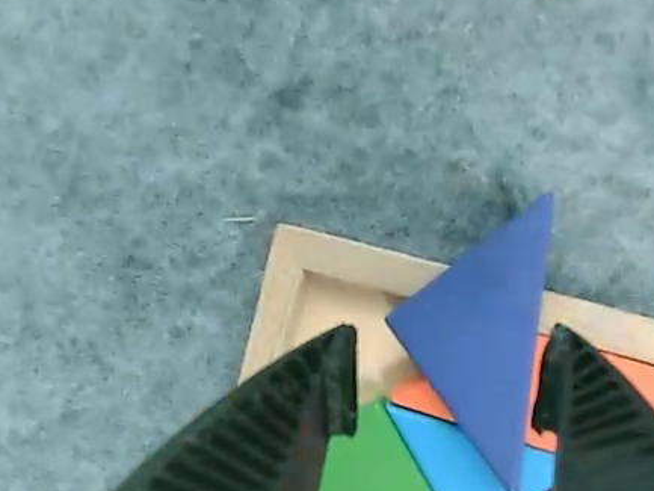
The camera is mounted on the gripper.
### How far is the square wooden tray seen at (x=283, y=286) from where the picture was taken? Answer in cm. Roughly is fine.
Roughly 17 cm.

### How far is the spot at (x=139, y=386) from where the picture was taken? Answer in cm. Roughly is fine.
Roughly 19 cm.

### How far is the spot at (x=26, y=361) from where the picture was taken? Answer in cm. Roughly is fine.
Roughly 20 cm.

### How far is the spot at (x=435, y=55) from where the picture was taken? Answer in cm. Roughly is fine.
Roughly 17 cm.

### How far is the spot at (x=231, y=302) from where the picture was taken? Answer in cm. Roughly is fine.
Roughly 18 cm.

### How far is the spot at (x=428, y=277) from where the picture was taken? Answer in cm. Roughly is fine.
Roughly 16 cm.

